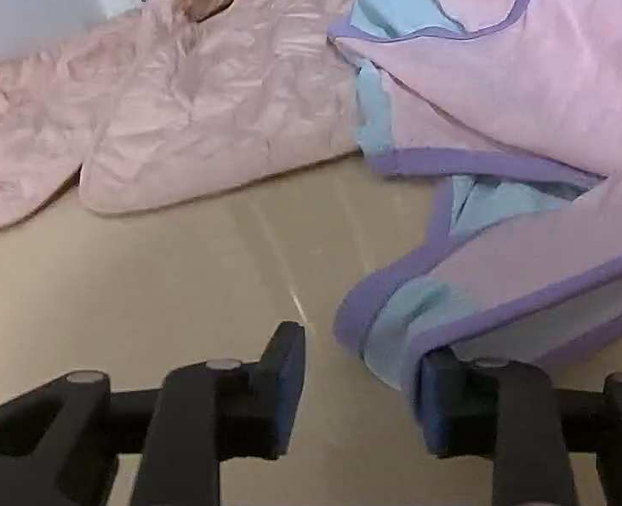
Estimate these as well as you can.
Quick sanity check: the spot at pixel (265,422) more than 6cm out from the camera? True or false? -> True
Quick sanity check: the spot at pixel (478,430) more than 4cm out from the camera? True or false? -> True
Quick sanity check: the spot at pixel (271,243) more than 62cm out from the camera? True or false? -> False
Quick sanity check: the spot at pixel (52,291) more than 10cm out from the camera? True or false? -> True
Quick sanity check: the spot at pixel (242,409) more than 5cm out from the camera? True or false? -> True
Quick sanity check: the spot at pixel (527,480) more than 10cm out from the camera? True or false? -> False
